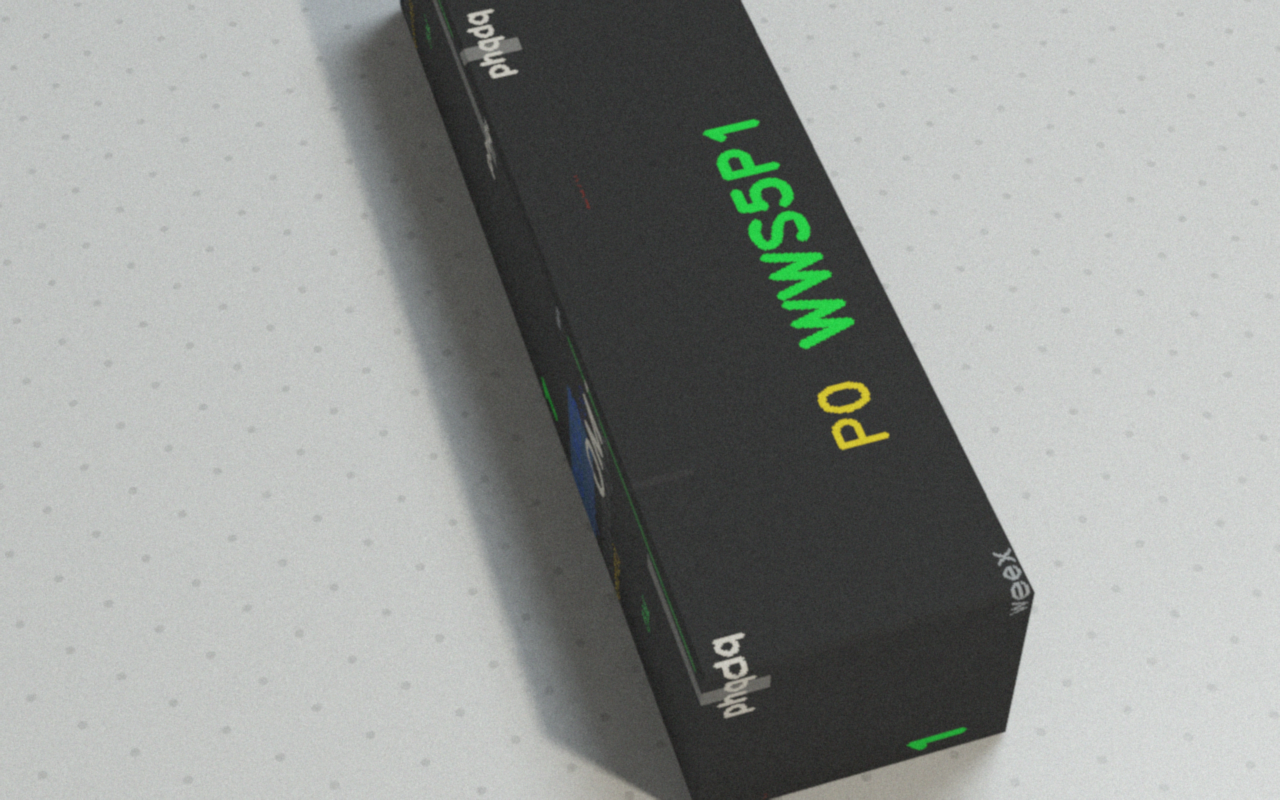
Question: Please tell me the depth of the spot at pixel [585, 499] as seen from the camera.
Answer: 40 centimetres

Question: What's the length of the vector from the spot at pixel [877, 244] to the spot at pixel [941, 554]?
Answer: 10 centimetres

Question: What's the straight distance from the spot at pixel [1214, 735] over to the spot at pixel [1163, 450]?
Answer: 5 centimetres

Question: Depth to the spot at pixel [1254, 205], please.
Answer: 44 centimetres

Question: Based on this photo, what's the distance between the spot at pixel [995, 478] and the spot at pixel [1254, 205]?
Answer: 8 centimetres

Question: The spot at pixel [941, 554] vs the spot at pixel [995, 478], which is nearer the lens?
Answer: The spot at pixel [941, 554]

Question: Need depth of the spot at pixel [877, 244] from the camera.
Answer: 44 centimetres

